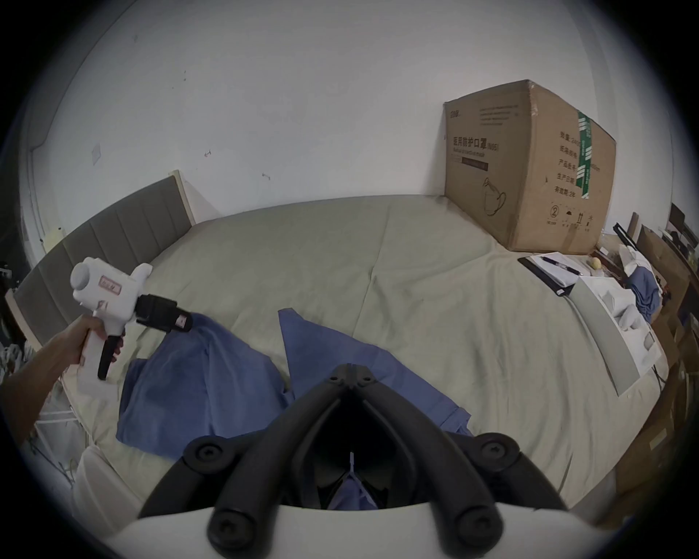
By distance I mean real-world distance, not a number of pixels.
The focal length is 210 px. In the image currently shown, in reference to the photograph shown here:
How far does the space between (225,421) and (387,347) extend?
0.796 feet

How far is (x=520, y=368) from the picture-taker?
0.218 metres

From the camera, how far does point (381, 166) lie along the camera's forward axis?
901mm

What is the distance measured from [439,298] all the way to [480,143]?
24.42 inches

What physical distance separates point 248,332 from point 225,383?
11.1 centimetres

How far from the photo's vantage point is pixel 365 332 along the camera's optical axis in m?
0.314

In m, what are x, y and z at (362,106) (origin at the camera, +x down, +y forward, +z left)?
(-0.796, 0.729, -0.062)

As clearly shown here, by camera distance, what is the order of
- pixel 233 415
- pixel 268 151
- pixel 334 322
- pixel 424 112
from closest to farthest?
pixel 233 415, pixel 334 322, pixel 424 112, pixel 268 151

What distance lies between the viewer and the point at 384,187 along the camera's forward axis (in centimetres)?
96.2

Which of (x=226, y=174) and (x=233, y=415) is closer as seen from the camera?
(x=233, y=415)

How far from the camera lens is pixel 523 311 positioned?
0.302 m

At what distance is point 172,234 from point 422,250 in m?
1.250

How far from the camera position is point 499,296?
0.342m

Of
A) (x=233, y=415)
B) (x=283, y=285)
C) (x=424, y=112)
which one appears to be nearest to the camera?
(x=233, y=415)

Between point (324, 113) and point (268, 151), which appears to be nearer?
point (324, 113)

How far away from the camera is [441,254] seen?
47.9 cm

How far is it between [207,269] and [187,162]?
902mm

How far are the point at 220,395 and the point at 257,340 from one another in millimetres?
116

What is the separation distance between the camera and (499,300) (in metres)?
0.334

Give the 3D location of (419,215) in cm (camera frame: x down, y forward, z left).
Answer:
(-23.7, 70.7, -25.5)

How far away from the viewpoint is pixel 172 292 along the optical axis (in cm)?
45.0

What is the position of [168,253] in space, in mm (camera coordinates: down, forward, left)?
(-126, 721, 848)
